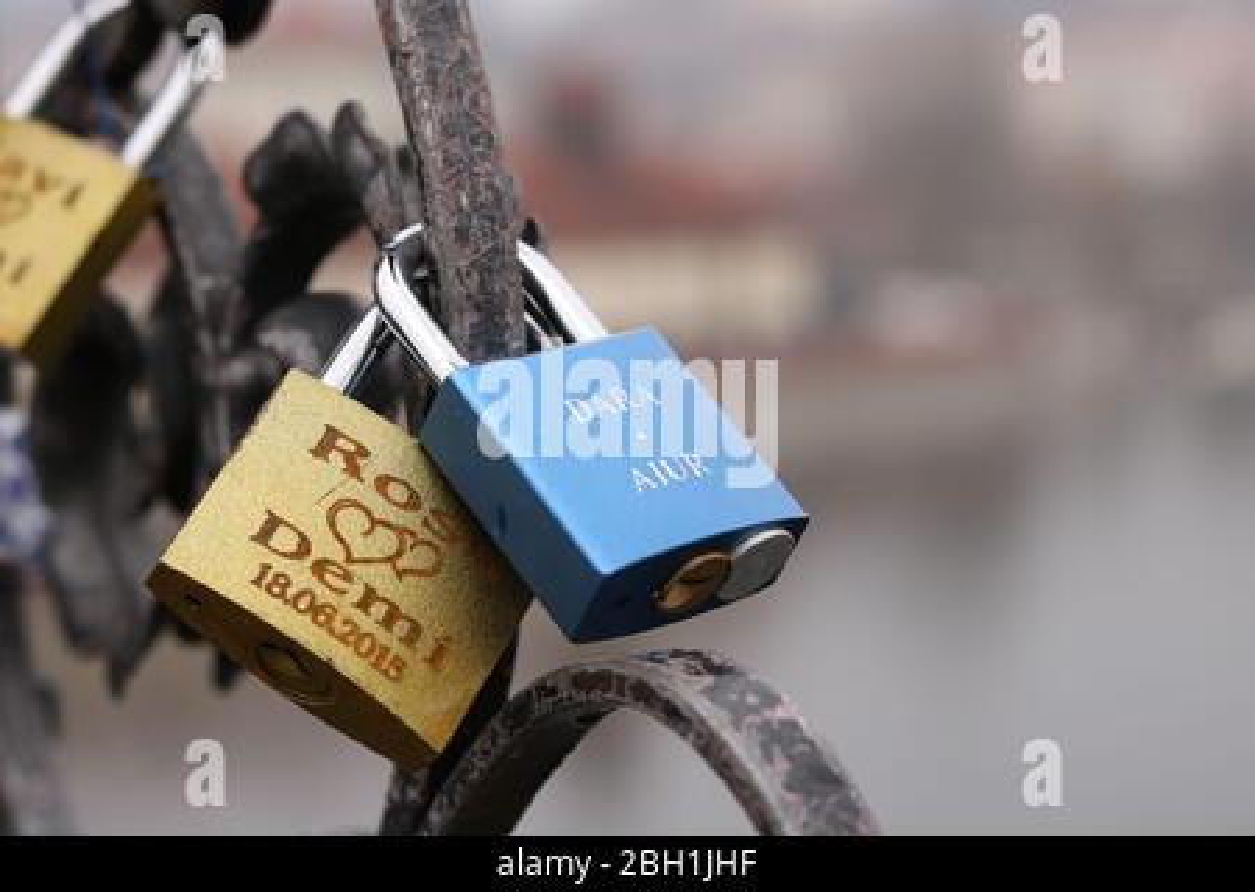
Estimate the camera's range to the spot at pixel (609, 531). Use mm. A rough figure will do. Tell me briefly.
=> 414mm from the camera.
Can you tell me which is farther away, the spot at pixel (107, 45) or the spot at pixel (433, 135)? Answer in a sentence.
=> The spot at pixel (107, 45) lies farther out.
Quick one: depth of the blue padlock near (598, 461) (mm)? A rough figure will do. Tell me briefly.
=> 420mm or so.
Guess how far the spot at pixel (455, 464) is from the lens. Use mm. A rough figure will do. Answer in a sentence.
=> It's 427mm away.
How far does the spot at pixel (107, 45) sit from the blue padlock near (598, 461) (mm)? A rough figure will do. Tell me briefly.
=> Just about 177mm.
